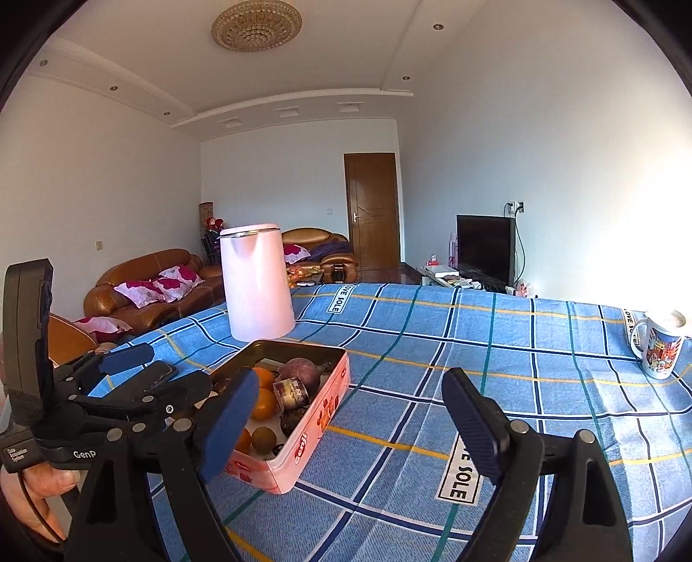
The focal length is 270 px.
Question: Is the separation between point [477, 100] and the camera under 3.8 meters? (Y/N)
Answer: Y

Question: Is the separation between point [225, 365] and the camera under 0.8 meters? (Y/N)
Answer: Y

Question: Is the separation between point [498, 354] and the camera under 0.2 meters? (Y/N)
Answer: N

Question: Is the separation between point [345, 450] and the camera under 0.49 meters? (Y/N)
Answer: Y

Question: Is the separation between point [387, 222] and the camera under 2.9 meters? (Y/N)
Answer: N

